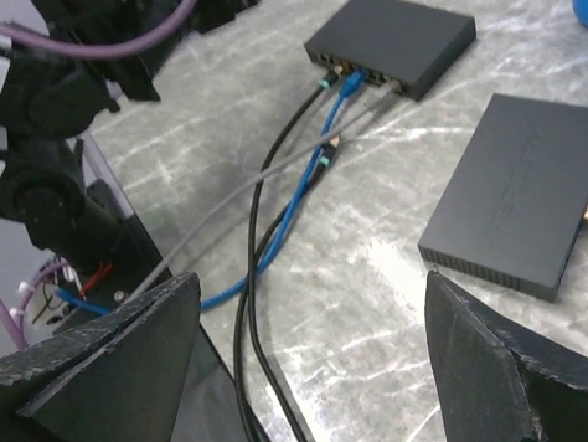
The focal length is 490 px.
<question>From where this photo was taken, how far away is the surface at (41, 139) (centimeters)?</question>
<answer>38.5 cm</answer>
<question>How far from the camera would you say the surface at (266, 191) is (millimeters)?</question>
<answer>488 mm</answer>
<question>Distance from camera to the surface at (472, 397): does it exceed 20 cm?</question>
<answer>no</answer>
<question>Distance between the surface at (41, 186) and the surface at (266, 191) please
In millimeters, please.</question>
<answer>194 mm</answer>
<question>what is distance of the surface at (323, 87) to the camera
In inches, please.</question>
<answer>20.4 in</answer>
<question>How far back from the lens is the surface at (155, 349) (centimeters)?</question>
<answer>11.4 cm</answer>
